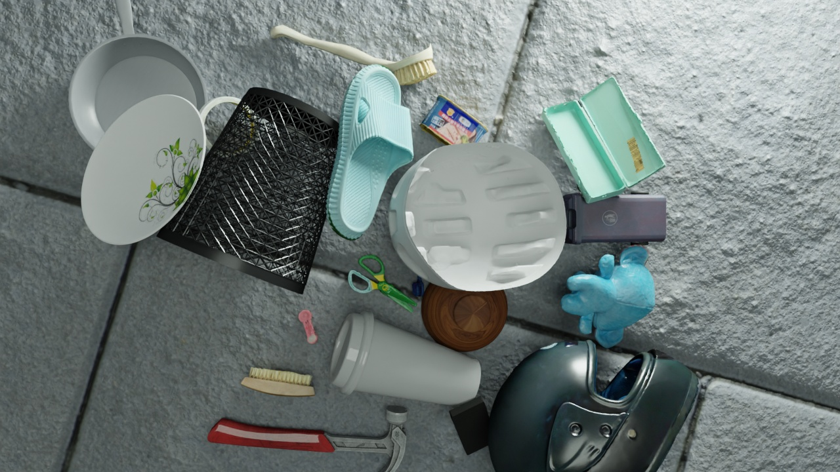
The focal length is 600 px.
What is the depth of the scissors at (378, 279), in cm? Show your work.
Edge pixels: (364, 255), (412, 311)
Physical span across the view: about 12.3 cm
Span in the image = sqrt((412 - 364)^2 + (311 - 255)^2) = 74 px
Distance from the camera = focal length * physical span / span in the image = 600 * 12.3 / 74 = 99.7 cm
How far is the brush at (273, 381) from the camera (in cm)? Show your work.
Edge pixels: (241, 381), (314, 389)
Physical span across the view: about 11.7 cm
Span in the image = sqrt((314 - 241)^2 + (389 - 381)^2) = 73 px
Distance from the camera = focal length * physical span / span in the image = 600 * 11.7 / 73 = 96.2 cm
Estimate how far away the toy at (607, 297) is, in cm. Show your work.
Edge pixels: (564, 311), (645, 249)
Physical span across the view: about 16.9 cm
Span in the image = sqrt((645 - 564)^2 + (311 - 249)^2) = 102 px
Distance from the camera = focal length * physical span / span in the image = 600 * 16.9 / 102 = 99.4 cm
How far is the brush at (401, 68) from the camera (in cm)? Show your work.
Edge pixels: (271, 37), (433, 60)
Physical span across the view: about 26.1 cm
Span in the image = sqrt((433 - 271)^2 + (60 - 37)^2) = 164 px
Distance from the camera = focal length * physical span / span in the image = 600 * 26.1 / 164 = 95.5 cm
